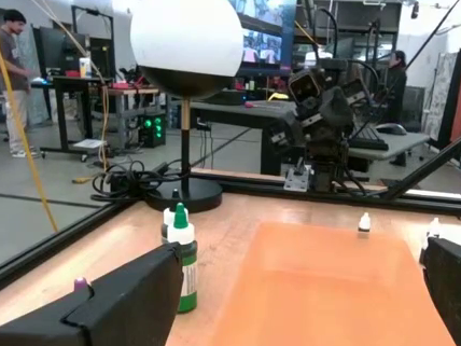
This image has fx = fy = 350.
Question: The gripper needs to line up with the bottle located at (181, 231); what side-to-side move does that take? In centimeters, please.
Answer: Left 10.0 cm

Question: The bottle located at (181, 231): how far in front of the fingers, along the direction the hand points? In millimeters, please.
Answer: Approximately 224 mm

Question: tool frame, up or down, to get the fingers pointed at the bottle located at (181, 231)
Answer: Down

